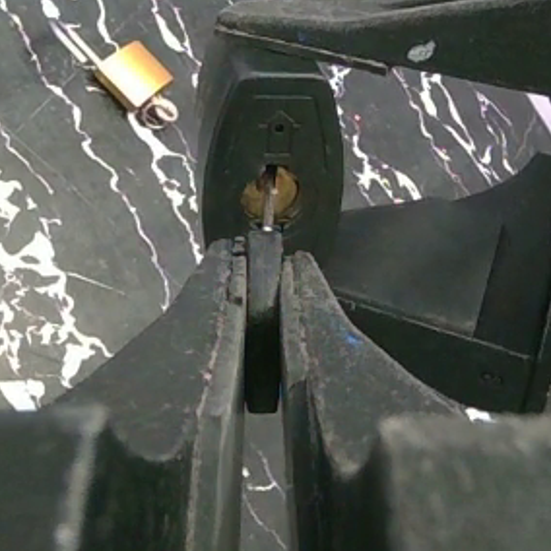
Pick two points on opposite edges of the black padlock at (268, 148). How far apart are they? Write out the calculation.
Actual size ≈ 2.9 cm
Opposite edges: (200, 148), (342, 148)
Size in pixels = 342 - 200 = 142 px
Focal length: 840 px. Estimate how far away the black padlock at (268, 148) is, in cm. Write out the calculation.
Distance = focal length * actual size / size in pixels = 840 * 2.9 / 142 = 17.2 cm
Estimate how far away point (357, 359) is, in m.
0.094
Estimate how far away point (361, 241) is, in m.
0.213
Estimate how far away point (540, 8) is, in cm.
15.5
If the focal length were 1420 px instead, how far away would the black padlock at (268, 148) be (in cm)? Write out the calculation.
Distance = focal length * actual size / size in pixels = 1420 * 2.9 / 142 = 29.0 cm
